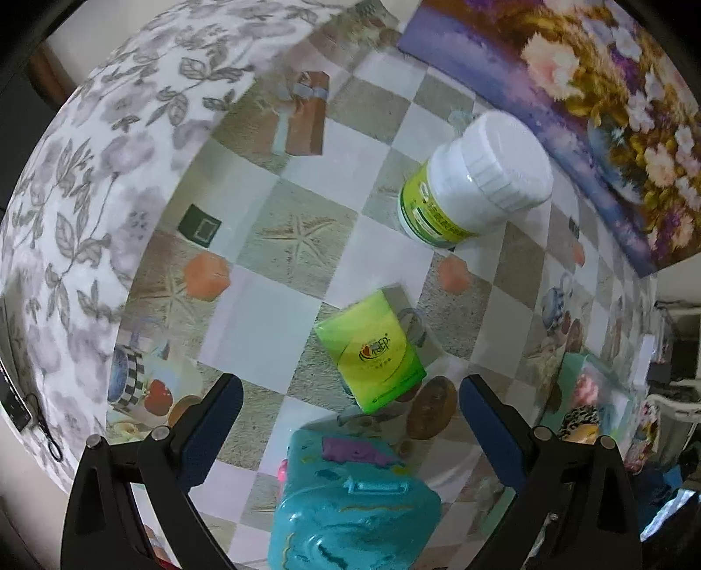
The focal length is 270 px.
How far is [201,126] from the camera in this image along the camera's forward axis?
161 millimetres

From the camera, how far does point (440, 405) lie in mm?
193

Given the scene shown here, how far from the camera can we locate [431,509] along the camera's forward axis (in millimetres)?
96

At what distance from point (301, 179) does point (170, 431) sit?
0.554 feet

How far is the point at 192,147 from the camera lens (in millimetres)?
160

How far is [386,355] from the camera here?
159 mm

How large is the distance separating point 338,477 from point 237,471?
104 millimetres

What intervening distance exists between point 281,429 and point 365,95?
0.279 m

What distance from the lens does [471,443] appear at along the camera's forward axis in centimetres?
19.9

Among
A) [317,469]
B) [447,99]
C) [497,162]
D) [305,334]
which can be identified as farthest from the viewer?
[447,99]

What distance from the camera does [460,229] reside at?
0.457 feet

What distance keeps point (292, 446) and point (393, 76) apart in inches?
12.91

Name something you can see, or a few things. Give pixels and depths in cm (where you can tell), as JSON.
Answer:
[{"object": "teal squishy toy", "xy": [351, 504], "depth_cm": 9.0}, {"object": "green tissue pack", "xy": [373, 346], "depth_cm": 15.7}, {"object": "green label", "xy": [432, 212], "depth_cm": 14.3}, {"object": "grey-leaf cloth", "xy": [87, 197]}]

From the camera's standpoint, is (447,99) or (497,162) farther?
(447,99)

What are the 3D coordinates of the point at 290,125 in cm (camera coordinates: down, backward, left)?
(-13.2, -16.8, 4.4)

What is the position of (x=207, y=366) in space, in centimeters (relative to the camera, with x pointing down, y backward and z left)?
(4.3, -15.4, 9.2)

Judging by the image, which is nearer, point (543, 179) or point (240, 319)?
point (543, 179)

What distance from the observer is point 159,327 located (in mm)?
141
